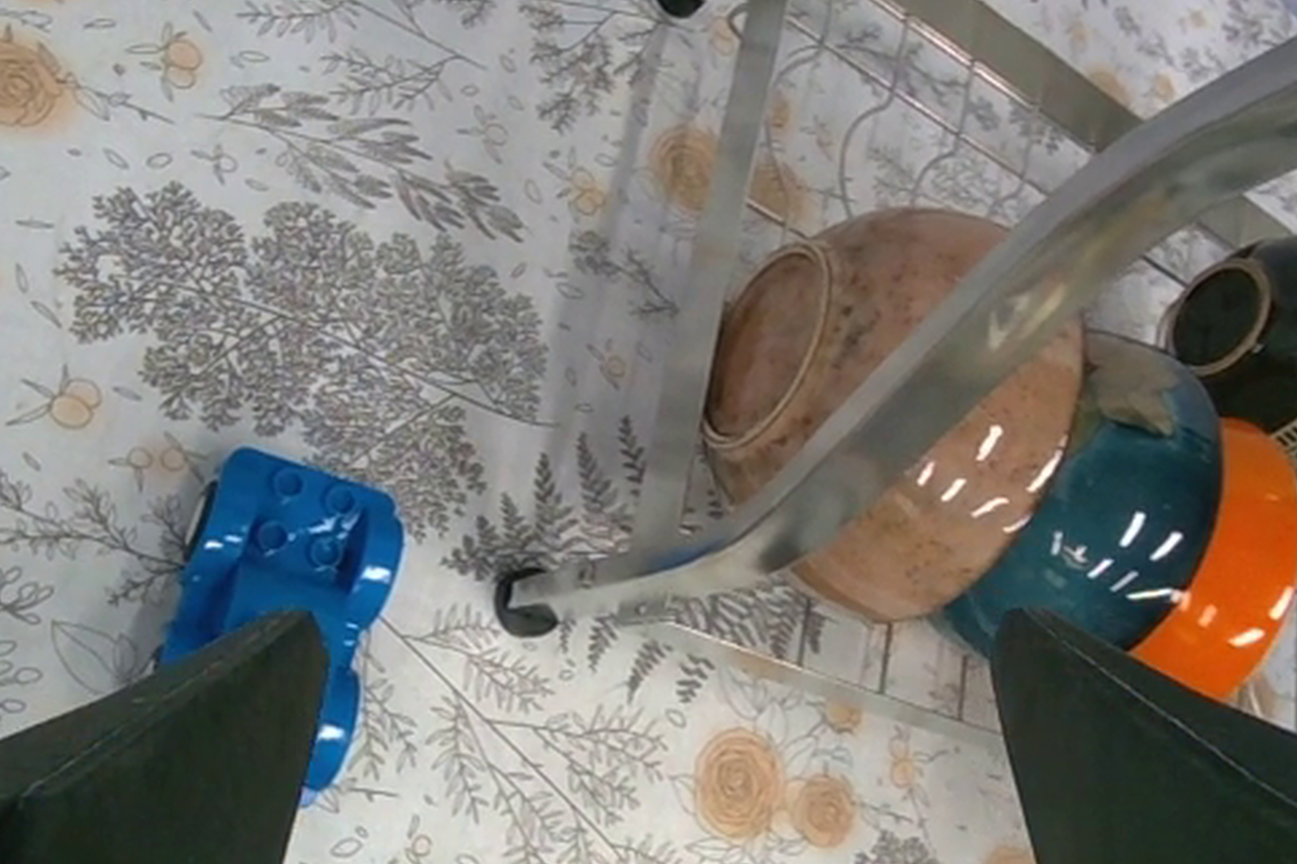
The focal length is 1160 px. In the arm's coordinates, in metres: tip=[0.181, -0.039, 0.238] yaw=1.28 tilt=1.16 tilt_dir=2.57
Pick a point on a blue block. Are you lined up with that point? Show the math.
Blue block: at (300, 542)
Spot straight below the gripper: (260, 672)
Gap right in the picture ≈ 0.004 m
Gap up in the picture ≈ 0.037 m
Picture right, in the arm's axes = (cos(yaw), sin(yaw)) = (cos(1.28), sin(1.28)) = (0.287, 0.958)
Picture up, in the arm's axes = (-sin(yaw), cos(yaw)) = (-0.958, 0.287)
Move = gap right × picture right + gap up × picture up = 0.004 × (0.287, 0.958) + 0.037 × (-0.958, 0.287) = (-0.034, 0.014) m
Target = tip + move = (0.181, -0.039) + (-0.034, 0.014) = (0.147, -0.025) m
Length of the move = √((-0.034)² + 0.014²) = 0.037 m
Lined up (within 0.02 m)? 0.037 ≥ 0.02, so no
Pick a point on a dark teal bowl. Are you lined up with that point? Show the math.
Dark teal bowl: at (1099, 566)
Spot straight below the gripper: (260, 672)
Gap right in the picture ≈ 0.210 m
Gap up in the picture ≈ 0.031 m
Picture right, in the arm's axes = (cos(yaw), sin(yaw)) = (cos(1.28), sin(1.28)) = (0.287, 0.958)
Picture up, in the arm's axes = (-sin(yaw), cos(yaw)) = (-0.958, 0.287)
Move = gap right × picture right + gap up × picture up = 0.210 × (0.287, 0.958) + 0.031 × (-0.958, 0.287) = (0.031, 0.210) m
Target = tip + move = (0.181, -0.039) + (0.031, 0.210) = (0.212, 0.171) m
Length of the move = √(0.031² + 0.210²) = 0.212 m
Lined up (within 0.02 m)? 0.212 ≥ 0.02, so no
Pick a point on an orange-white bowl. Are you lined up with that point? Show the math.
Orange-white bowl: at (1209, 641)
Spot straight below the gripper: (260, 672)
Gap right in the picture ≈ 0.274 m
Gap up in the picture ≈ 0.011 m
Picture right, in the arm's axes = (cos(yaw), sin(yaw)) = (cos(1.28), sin(1.28)) = (0.287, 0.958)
Picture up, in the arm's axes = (-sin(yaw), cos(yaw)) = (-0.958, 0.287)
Move = gap right × picture right + gap up × picture up = 0.274 × (0.287, 0.958) + 0.011 × (-0.958, 0.287) = (0.068, 0.266) m
Target = tip + move = (0.181, -0.039) + (0.068, 0.266) = (0.249, 0.227) m
Length of the move = √(0.068² + 0.266²) = 0.275 m
Lined up (within 0.02 m)? 0.275 ≥ 0.02, so no
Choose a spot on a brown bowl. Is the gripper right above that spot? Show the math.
Brown bowl: at (838, 297)
Spot straight below the gripper: (260, 672)
Gap right in the picture ≈ 0.116 m
Gap up in the picture ≈ 0.100 m
Picture right, in the arm's axes = (cos(yaw), sin(yaw)) = (cos(1.28), sin(1.28)) = (0.287, 0.958)
Picture up, in the arm's axes = (-sin(yaw), cos(yaw)) = (-0.958, 0.287)
Move = gap right × picture right + gap up × picture up = 0.116 × (0.287, 0.958) + 0.100 × (-0.958, 0.287) = (-0.063, 0.140) m
Target = tip + move = (0.181, -0.039) + (-0.063, 0.140) = (0.118, 0.101) m
Length of the move = √((-0.063)² + 0.140²) = 0.154 m
Lined up (within 0.02 m)? 0.154 ≥ 0.02, so no
